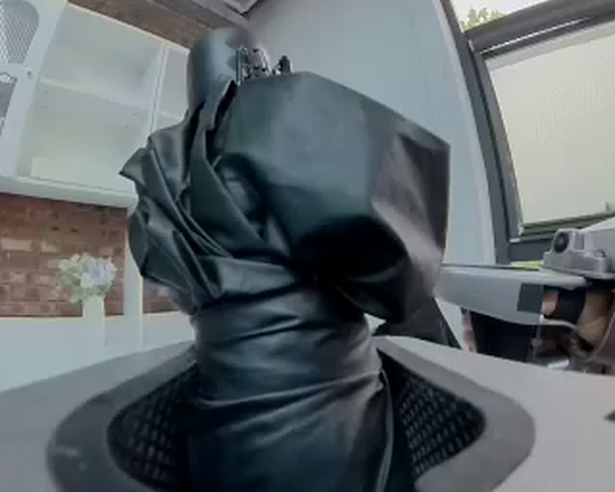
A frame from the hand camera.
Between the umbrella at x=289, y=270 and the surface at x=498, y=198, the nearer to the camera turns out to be the umbrella at x=289, y=270.
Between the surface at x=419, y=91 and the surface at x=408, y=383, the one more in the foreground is the surface at x=408, y=383.
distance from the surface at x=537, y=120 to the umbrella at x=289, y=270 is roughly 1.31 m
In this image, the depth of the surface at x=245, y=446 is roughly 0.09 m.
